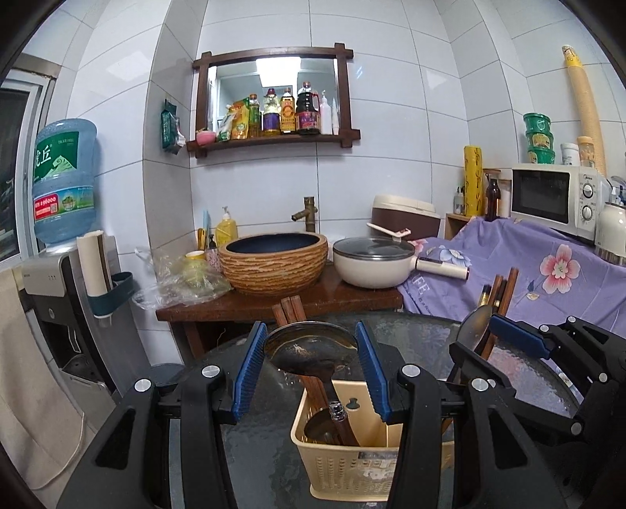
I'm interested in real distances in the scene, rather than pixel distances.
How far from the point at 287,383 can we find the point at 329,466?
262 mm

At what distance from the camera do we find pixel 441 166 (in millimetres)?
1063

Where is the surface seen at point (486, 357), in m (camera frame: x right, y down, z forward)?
(0.142, 0.076, 0.147)

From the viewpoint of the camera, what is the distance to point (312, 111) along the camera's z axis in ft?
2.760

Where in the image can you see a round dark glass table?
[520, 364]

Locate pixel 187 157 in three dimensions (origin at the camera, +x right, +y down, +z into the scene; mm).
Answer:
(-568, -483, 914)

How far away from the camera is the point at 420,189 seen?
3.578 feet

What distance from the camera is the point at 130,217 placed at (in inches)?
24.16

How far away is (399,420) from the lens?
64 mm

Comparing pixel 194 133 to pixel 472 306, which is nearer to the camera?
pixel 472 306

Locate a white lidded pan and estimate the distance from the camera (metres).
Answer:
[372,262], 0.690 metres

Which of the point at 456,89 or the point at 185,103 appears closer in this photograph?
the point at 185,103

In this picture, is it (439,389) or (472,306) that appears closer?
(439,389)

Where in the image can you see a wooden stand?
[274,302]

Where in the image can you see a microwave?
(556, 196)

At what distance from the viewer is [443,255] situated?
706 millimetres

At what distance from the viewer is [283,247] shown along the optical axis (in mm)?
974

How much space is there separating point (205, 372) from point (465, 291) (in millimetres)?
765

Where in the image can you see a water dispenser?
(63, 274)

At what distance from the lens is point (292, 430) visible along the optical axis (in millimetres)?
144

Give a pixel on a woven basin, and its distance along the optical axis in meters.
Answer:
[274, 262], 0.673 meters

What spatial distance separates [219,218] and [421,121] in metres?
1.127

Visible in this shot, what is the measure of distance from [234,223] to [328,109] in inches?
25.56
